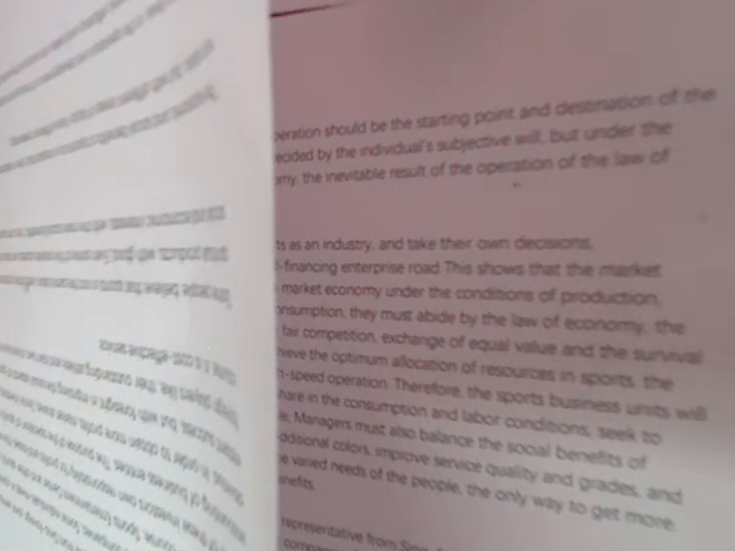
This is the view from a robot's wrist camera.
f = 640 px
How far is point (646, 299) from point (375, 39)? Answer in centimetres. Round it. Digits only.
9
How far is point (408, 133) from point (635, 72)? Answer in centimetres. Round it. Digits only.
5
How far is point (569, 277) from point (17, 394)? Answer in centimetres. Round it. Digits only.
18
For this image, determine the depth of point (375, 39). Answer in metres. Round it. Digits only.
0.17
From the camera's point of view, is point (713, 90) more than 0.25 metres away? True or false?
False
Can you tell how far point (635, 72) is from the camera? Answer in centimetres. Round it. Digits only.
15
